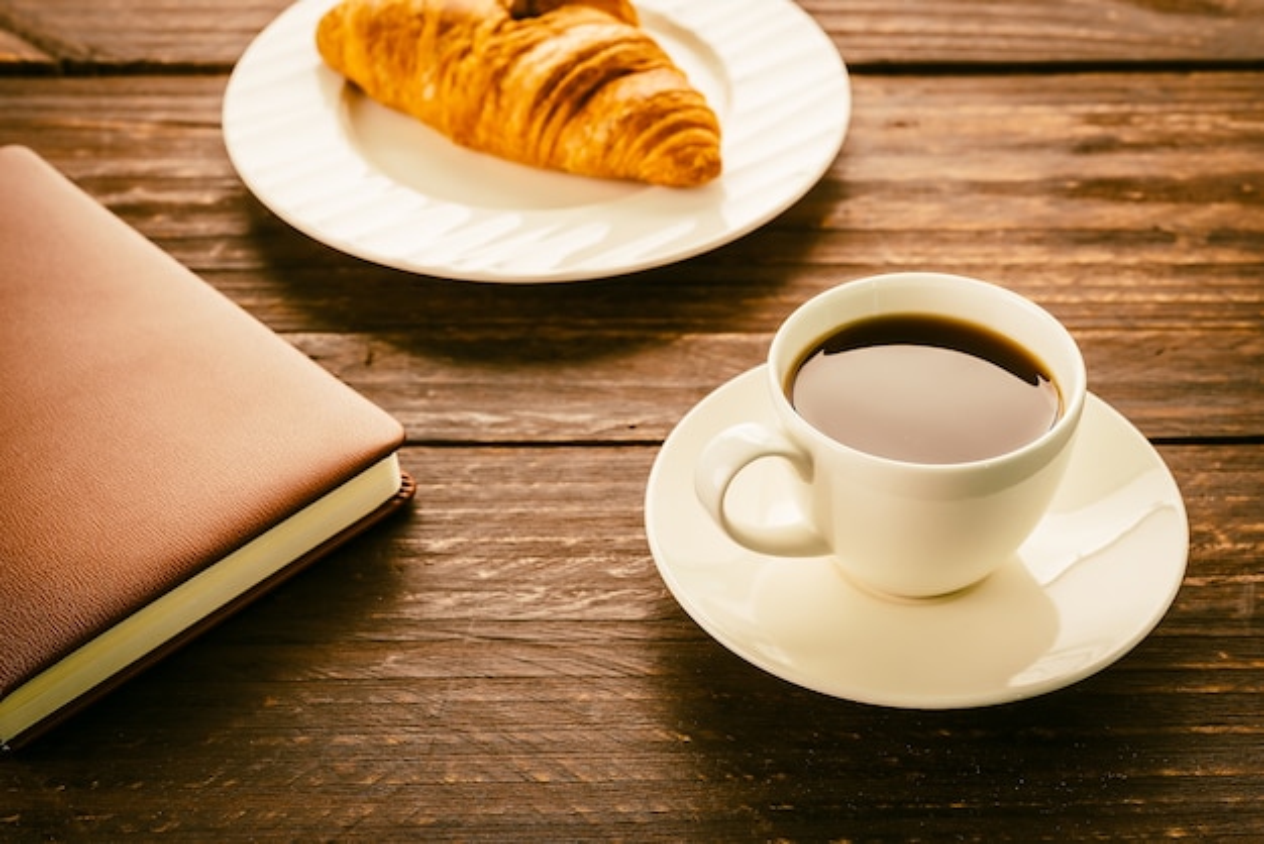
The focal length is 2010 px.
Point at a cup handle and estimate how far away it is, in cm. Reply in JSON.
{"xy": [727, 471], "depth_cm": 54.3}
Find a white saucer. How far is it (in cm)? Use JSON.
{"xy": [933, 639], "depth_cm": 55.3}
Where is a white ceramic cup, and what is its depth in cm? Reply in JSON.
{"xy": [885, 491], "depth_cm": 53.1}
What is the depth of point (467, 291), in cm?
71.8
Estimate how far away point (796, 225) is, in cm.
74.9
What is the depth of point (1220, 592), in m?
0.588
